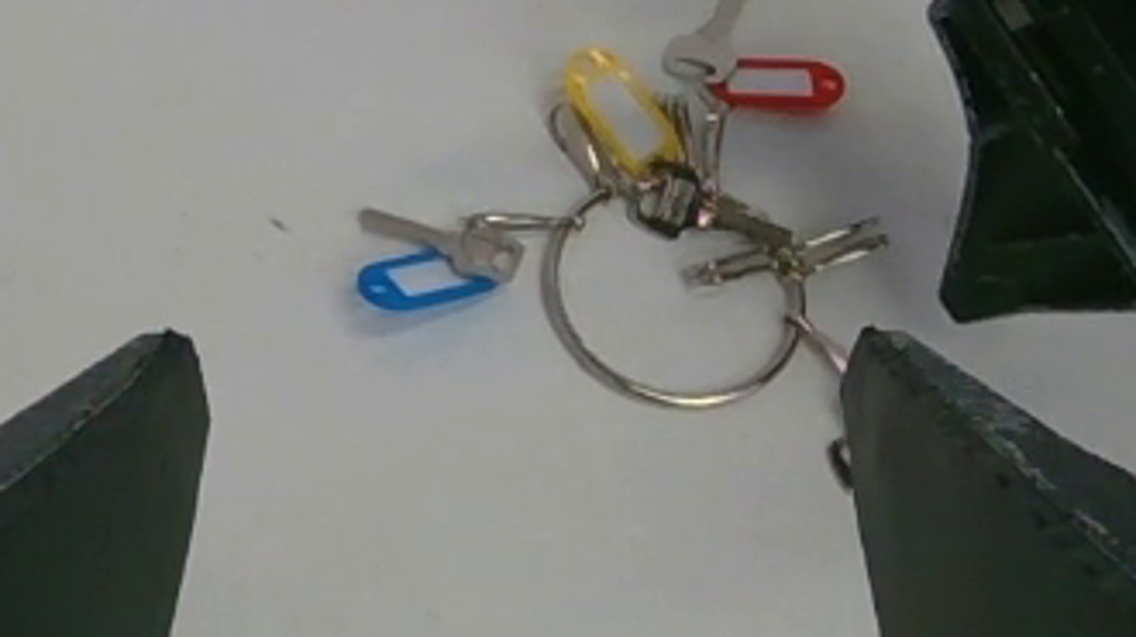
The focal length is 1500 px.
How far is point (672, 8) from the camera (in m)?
0.550
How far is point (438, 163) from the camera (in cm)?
49.5
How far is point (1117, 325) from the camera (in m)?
0.492
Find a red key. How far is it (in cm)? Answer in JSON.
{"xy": [779, 80], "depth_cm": 53.4}
